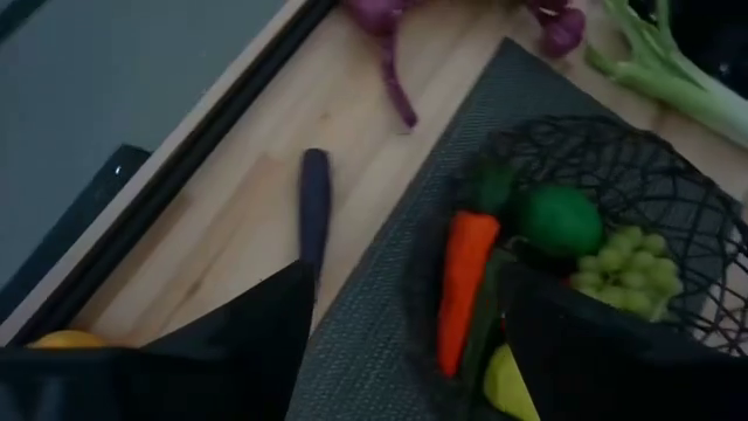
- How far past the fingertips, in the pointing direction, is the round green fruit, in mm?
- That'd be 215 millimetres.
- Would the gripper have to move left or right to meet the dark aubergine?
- Left, I think.
- Distance and direction, both horizontal and vertical, from the gripper's aim to the carrot, in mm?
- Jog 65 millimetres to the right and 110 millimetres down.
- For this image, determine the depth of the dark aubergine. [mm]
- The dark aubergine sits about 337 millimetres away.
- Does reaching the round green fruit mean moving the hand left or right?
- Right.
- How far past the fingertips, in the pointing direction, is the carrot, in mm?
- 191 millimetres ahead.
